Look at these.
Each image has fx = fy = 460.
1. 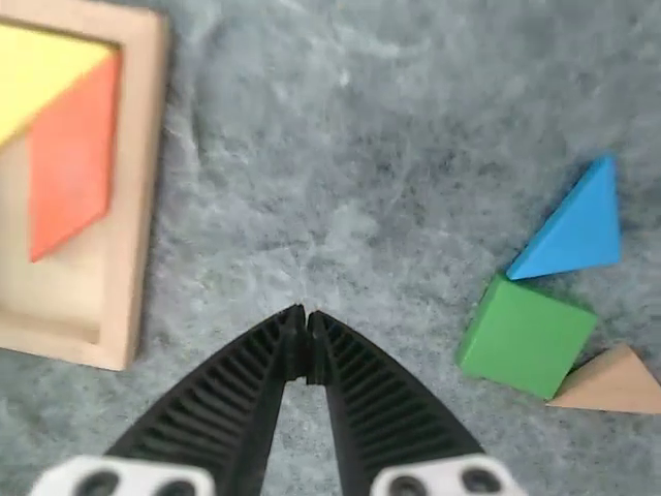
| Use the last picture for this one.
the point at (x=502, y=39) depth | 14.0 centimeters |
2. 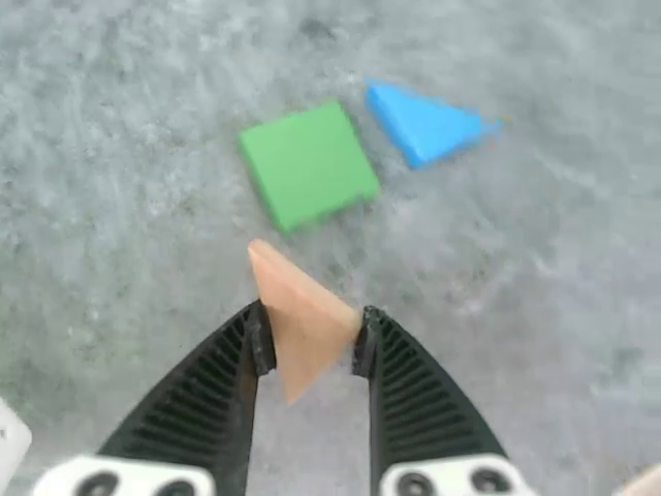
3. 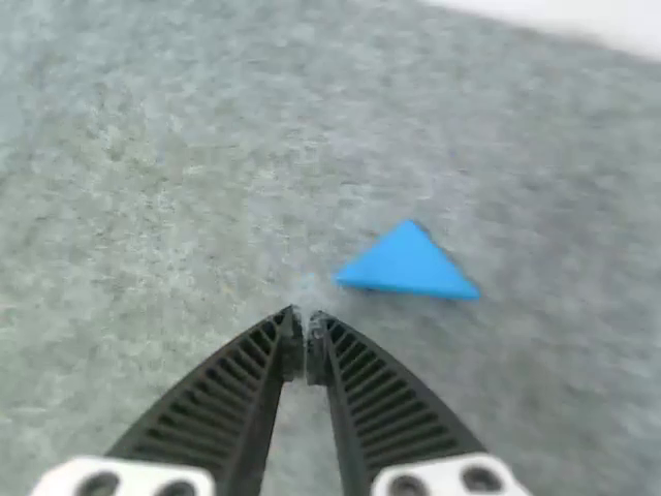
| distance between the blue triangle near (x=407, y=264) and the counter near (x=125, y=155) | 11.1 centimeters |
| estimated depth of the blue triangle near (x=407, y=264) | 15.9 centimeters |
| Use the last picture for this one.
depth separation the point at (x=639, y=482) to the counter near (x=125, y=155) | 3.2 centimeters |
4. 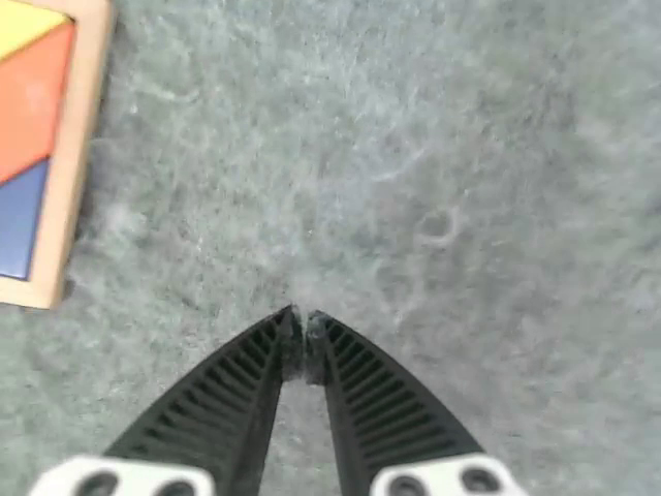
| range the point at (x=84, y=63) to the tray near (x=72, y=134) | 2.8 centimeters |
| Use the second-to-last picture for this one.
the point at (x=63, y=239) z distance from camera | 16.1 centimeters |
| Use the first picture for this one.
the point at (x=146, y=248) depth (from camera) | 16.3 centimeters |
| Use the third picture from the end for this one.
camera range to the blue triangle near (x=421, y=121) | 21.7 centimeters |
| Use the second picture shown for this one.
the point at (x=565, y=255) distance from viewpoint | 26.6 centimeters |
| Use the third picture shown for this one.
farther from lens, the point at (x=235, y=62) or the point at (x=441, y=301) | The point at (x=235, y=62) |
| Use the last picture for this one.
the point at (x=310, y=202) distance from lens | 20.3 centimeters |
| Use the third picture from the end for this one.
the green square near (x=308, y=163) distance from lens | 21.0 centimeters |
